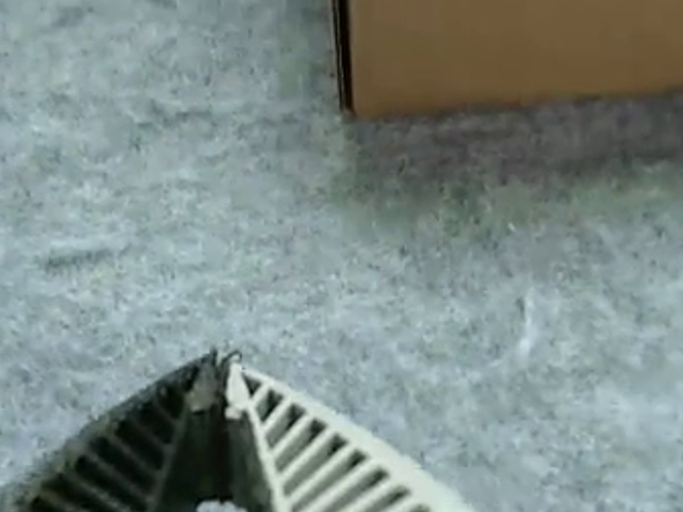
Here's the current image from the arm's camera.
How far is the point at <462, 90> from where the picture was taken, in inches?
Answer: Roughly 7.9 in.
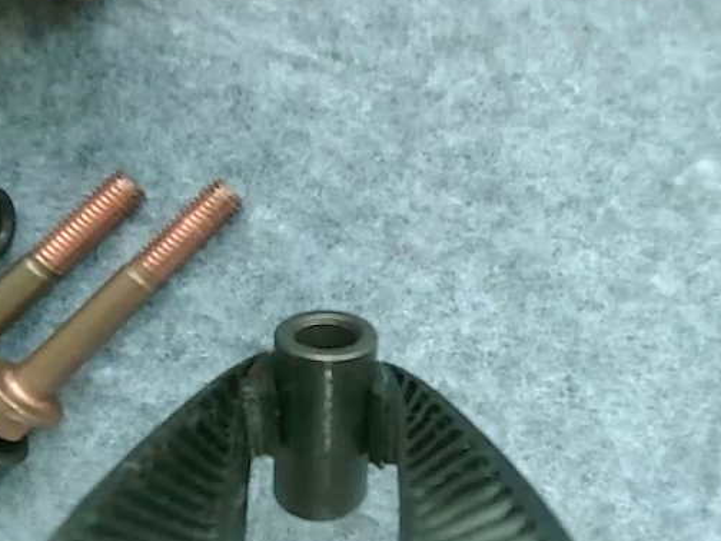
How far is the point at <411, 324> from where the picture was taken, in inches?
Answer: Roughly 6.1 in.
